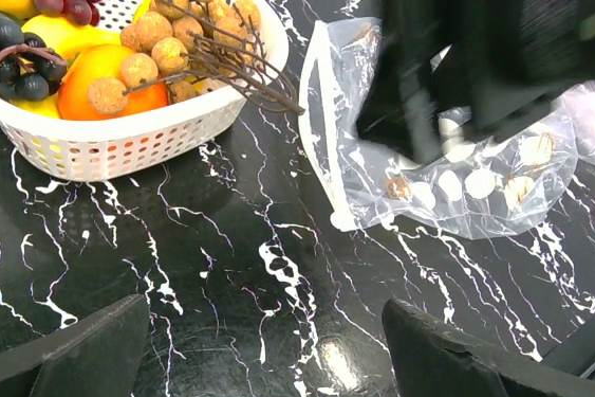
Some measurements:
Hit the orange at 101,60 sideways toward the farthest side edge of the frame. Which way is that, right or left?
Answer:
Right.
Which side of the orange at 101,60 is its far side from the gripper, right or left, as the camera sees it?
Answer:
Left.
